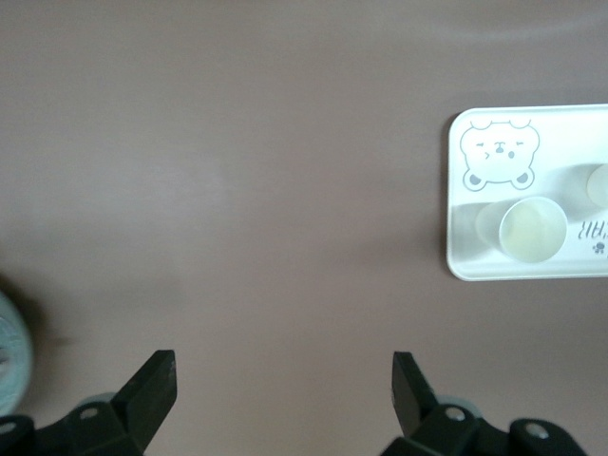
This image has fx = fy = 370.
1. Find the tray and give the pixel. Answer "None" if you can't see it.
column 457, row 228
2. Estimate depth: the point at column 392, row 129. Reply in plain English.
Roughly 47.4 cm from the viewpoint.
